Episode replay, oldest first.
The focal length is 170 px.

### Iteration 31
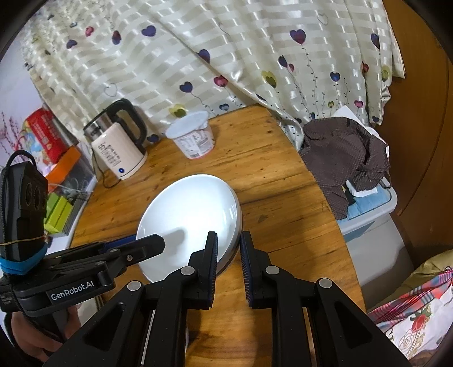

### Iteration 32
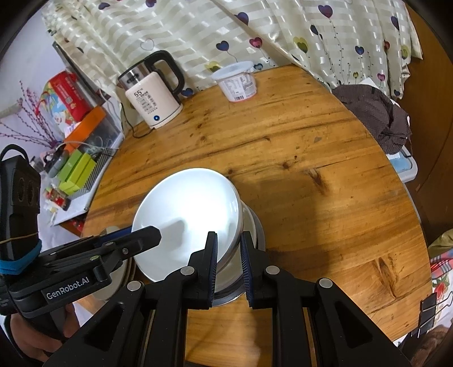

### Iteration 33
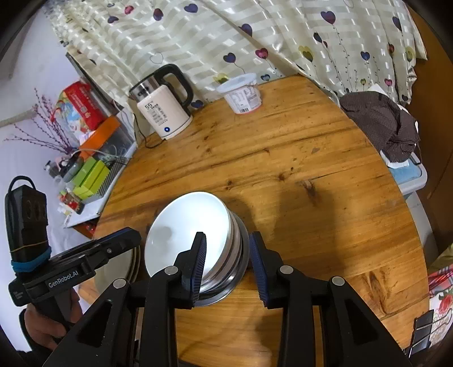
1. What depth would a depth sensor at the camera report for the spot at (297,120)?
Somewhere near 32.6 cm.
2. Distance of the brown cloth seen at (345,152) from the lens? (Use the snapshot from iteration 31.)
Roughly 47.8 cm from the viewpoint.
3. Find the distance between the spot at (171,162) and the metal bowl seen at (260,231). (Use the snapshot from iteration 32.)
They're about 27.8 cm apart.
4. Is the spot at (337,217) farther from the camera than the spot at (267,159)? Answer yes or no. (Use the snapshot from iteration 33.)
no
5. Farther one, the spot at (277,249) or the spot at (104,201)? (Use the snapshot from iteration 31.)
the spot at (104,201)
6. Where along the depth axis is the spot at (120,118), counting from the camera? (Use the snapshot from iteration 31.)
Roughly 45.4 cm from the viewpoint.
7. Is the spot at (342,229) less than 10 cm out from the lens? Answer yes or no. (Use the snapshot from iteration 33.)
no
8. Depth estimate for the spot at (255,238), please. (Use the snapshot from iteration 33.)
That's 10.9 cm.
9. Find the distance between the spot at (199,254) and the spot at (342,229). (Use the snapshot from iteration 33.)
roughly 16.8 cm
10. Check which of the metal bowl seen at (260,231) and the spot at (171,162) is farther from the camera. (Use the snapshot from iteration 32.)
The spot at (171,162) is deeper.
